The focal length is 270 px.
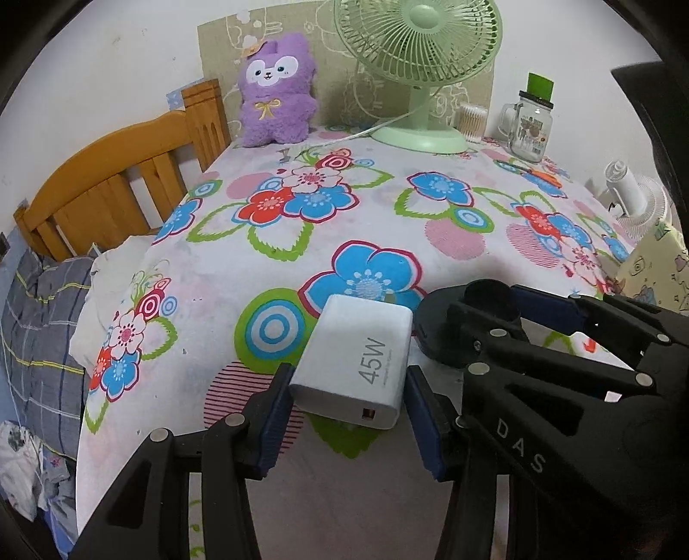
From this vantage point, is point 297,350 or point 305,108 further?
point 305,108

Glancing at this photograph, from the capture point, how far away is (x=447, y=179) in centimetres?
28.3

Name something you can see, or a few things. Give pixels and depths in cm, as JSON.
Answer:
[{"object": "white charger", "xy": [356, 360], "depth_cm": 10.7}, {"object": "flowered cloth", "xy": [301, 241], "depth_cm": 20.7}]

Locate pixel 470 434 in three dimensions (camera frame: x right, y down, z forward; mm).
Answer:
(35, 38, 63)

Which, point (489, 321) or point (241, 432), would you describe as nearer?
point (241, 432)

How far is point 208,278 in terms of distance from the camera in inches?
7.25

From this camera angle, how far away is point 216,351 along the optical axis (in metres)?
0.146

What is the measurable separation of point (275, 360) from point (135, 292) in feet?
0.505

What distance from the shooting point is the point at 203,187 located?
0.290 m

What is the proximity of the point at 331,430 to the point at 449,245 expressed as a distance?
165mm

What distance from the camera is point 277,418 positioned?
0.082 metres

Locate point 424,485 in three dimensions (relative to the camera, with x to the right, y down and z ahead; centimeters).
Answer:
(3.6, 8.7, 9.9)

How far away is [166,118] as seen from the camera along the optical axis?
0.338 m

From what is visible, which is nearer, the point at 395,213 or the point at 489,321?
the point at 489,321

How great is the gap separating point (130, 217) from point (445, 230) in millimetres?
737

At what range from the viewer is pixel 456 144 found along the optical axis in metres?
0.351

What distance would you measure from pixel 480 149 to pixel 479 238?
306mm

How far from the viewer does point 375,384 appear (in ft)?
0.327
